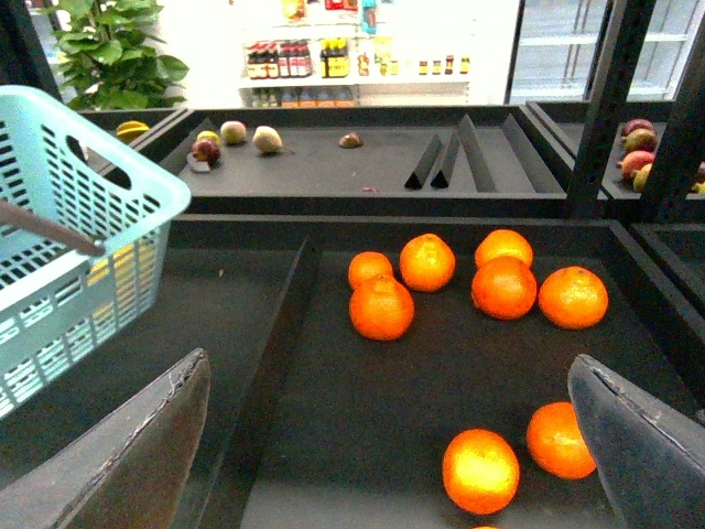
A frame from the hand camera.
The basket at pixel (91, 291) lies roughly 38.3 centimetres from the fingertips.
